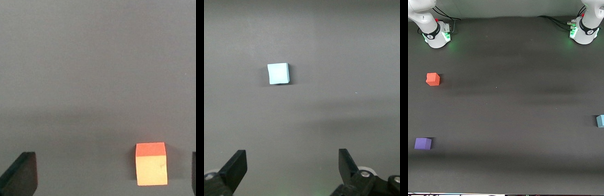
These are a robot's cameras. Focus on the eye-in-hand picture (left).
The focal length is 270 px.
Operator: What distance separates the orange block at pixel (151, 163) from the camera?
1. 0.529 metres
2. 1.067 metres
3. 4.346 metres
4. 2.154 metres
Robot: 1.
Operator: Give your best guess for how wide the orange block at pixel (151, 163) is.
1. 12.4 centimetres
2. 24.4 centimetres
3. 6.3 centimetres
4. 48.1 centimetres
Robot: 3.
